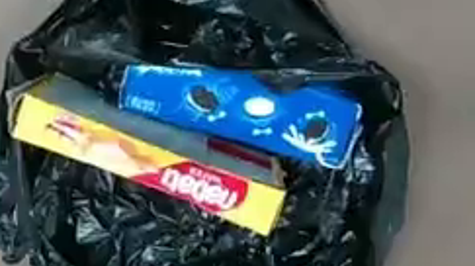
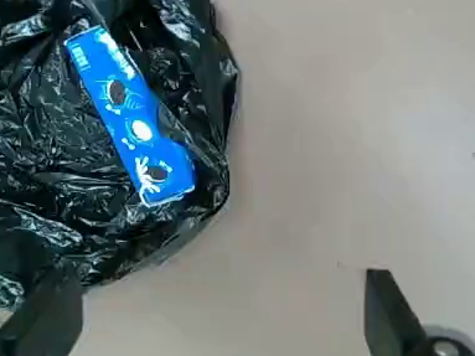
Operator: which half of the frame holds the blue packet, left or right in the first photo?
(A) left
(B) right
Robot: (B)
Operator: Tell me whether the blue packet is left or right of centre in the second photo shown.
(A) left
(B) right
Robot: (A)
